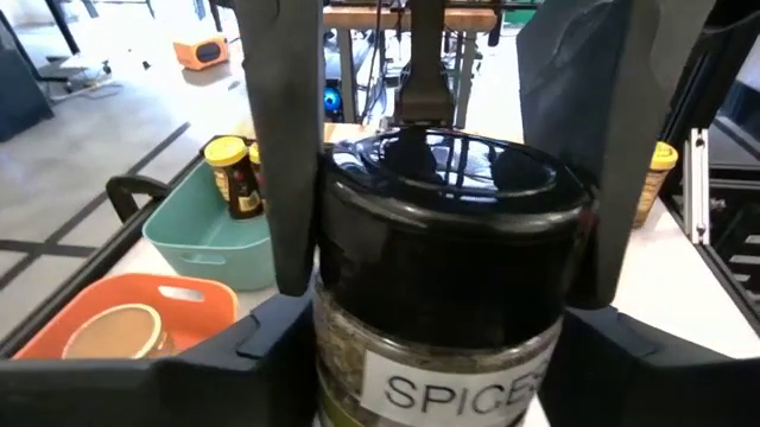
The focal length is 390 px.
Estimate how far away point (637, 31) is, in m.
0.064
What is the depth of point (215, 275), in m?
0.405
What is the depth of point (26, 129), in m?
2.761
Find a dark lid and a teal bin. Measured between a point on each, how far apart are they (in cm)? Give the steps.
Dark lid: pixel (434, 178), depth: about 6.3 cm
Teal bin: pixel (202, 227), depth: about 49.7 cm
Offset across the image: about 24.4 cm
Depth offset = 49.7 - 6.3 = 43.4 cm
Straight-line distance = sqrt(offset across the image^2 + depth offset^2) = sqrt(24.4^2 + 43.4^2) = 49.8 cm
